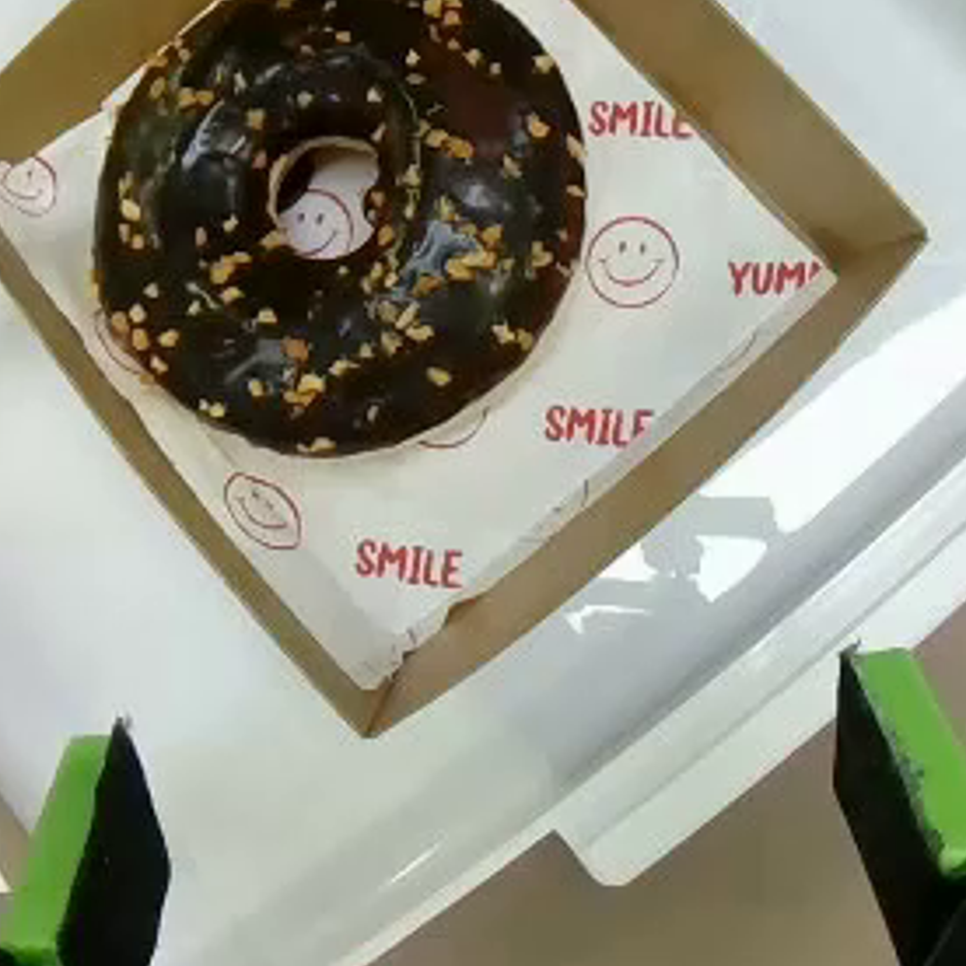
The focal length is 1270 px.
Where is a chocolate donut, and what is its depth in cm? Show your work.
Pixel: (320, 358)
Edge pixels: (99, 210), (582, 210)
Apparent span = 582 − 99 = 483 px
True span ≈ 8.8 cm
Depth = focal length × true span ÷ apparent span = 1270 × 8.8 ÷ 483 = 23.1 cm
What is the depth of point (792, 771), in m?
0.23
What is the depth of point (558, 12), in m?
0.25
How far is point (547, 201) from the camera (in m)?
0.21
